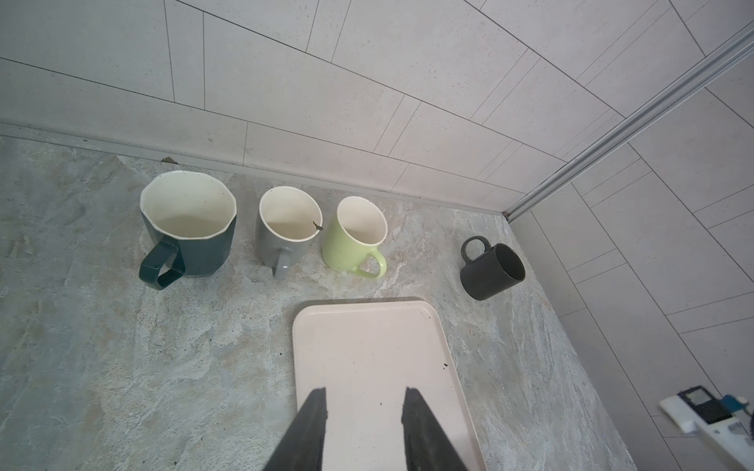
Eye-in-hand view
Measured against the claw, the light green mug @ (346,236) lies left.
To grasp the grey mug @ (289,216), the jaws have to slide left.
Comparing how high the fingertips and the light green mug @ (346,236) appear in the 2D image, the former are lower.
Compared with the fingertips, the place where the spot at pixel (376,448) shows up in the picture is lower.
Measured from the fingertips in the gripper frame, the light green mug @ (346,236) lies 0.8 inches left, 2.3 inches down and 10.7 inches forward.
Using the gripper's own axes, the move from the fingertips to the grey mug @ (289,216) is 4.1 inches left, 1.7 inches down and 11.9 inches forward.
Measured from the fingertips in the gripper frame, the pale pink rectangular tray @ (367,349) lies 0.4 inches right, 8.7 inches down and 9.3 inches forward.
